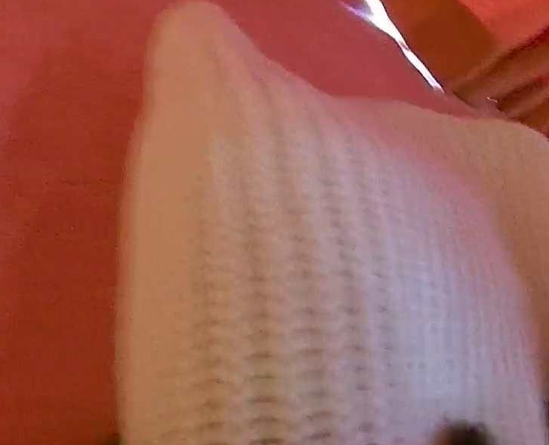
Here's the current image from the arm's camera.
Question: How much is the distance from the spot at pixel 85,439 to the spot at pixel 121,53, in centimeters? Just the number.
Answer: 15.1

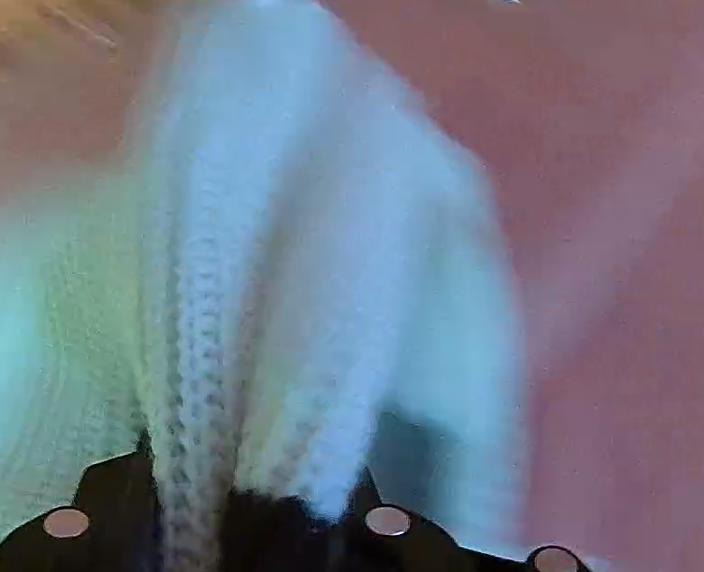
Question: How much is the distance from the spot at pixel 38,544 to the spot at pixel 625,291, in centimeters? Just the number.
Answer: 21.7

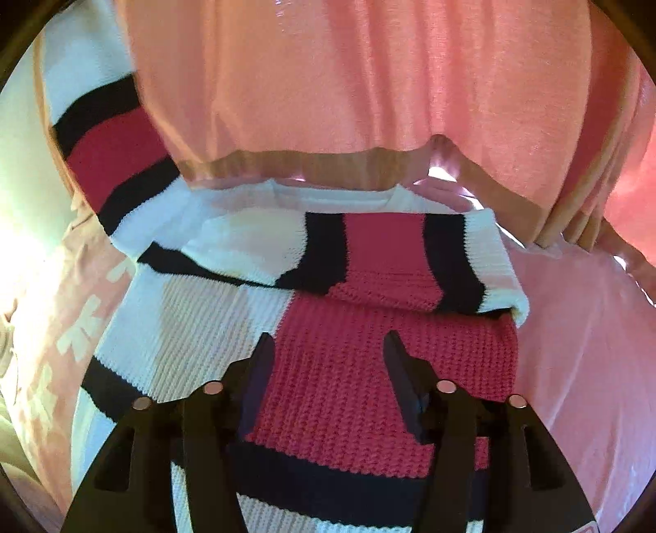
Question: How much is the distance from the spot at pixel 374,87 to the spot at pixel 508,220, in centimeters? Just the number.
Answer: 24.6

